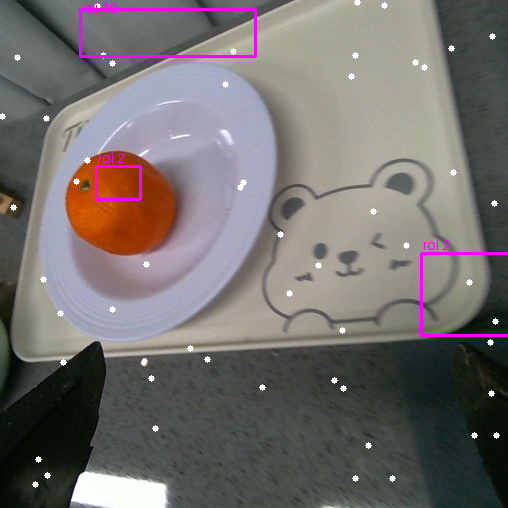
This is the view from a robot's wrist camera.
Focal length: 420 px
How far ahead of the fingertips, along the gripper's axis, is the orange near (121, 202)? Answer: 7.5 inches
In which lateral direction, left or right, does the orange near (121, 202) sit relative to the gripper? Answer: Left
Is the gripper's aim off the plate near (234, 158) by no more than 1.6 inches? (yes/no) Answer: Yes
